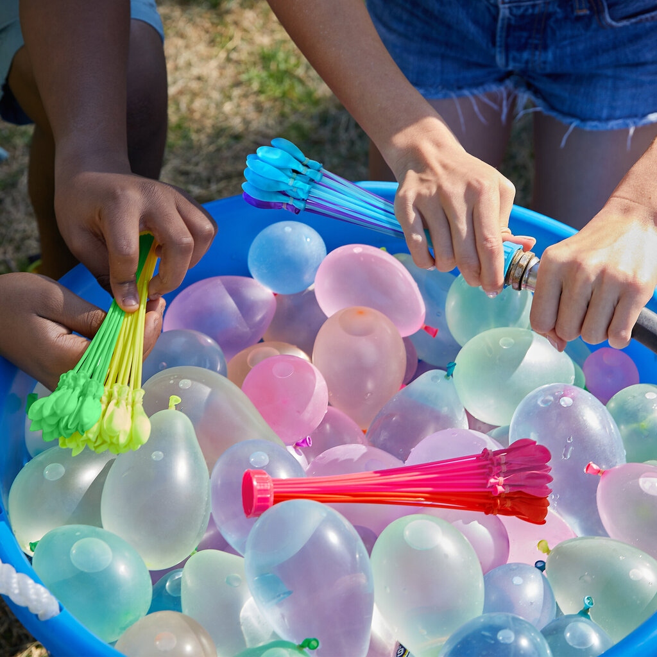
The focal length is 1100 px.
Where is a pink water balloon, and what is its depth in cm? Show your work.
Position in the image: (360, 361)
Edges: (355, 307), (365, 428)
Apparent size = √((365 − 355)² + (428 − 307)²) = 121 px
Actual size ≈ 9.1 cm
Depth = focal length × actual size ÷ apparent size = 1100 × 9.1 ÷ 121 = 82.7 cm
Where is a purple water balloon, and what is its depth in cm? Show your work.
Position in the image: (224, 311)
Edges: (167, 310), (273, 311)
Apparent size = √((273 − 167)² + (311 − 310)²) = 106 px
Actual size ≈ 8.4 cm
Depth = focal length × actual size ÷ apparent size = 1100 × 8.4 ÷ 106 = 87.2 cm
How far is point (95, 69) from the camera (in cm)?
84.2
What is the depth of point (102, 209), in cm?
73.9
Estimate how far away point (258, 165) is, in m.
0.753
